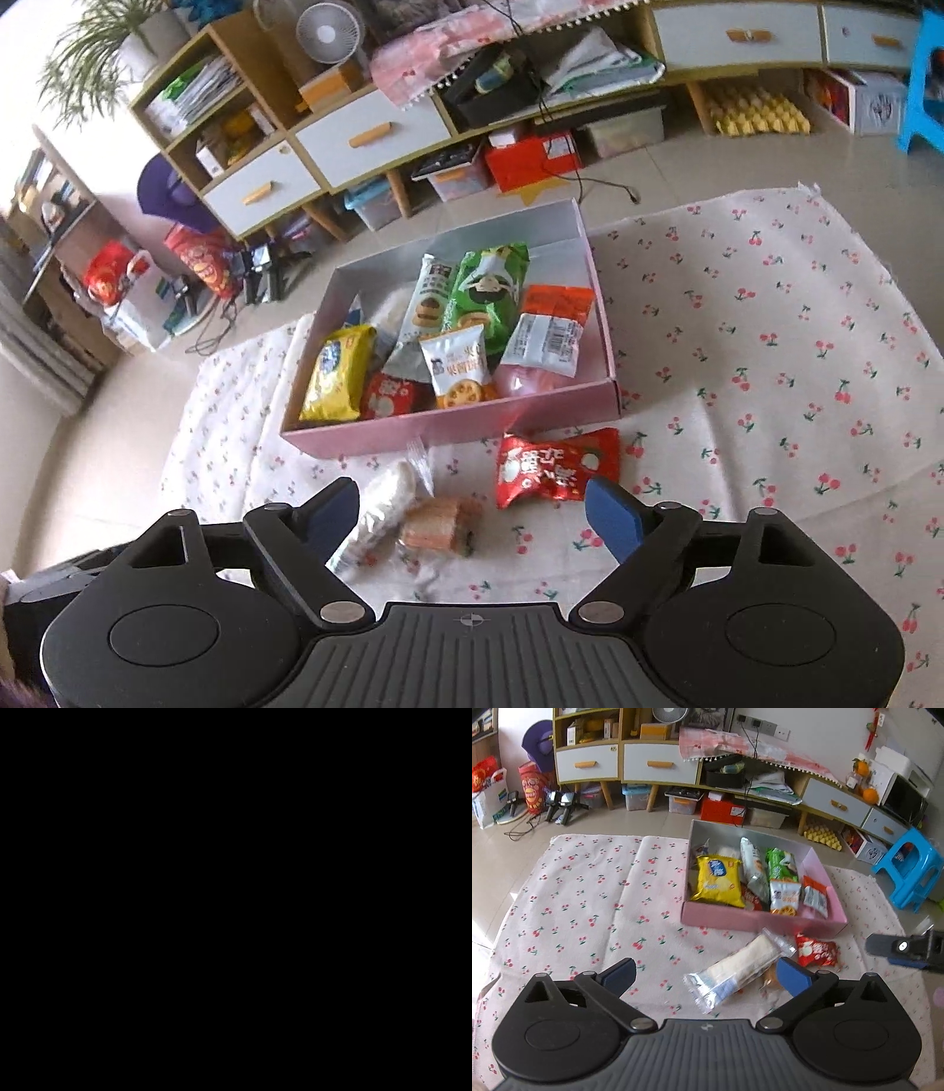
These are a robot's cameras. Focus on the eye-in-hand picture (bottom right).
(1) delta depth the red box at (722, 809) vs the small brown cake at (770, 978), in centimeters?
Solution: 80.0
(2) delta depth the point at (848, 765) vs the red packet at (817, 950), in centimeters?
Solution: 66.6
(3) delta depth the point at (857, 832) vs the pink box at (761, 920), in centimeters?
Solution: 89.3
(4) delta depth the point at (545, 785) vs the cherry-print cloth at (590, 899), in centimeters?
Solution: 58.6
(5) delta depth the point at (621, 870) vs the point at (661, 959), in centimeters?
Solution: 7.8
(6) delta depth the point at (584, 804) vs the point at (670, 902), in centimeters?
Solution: 67.1
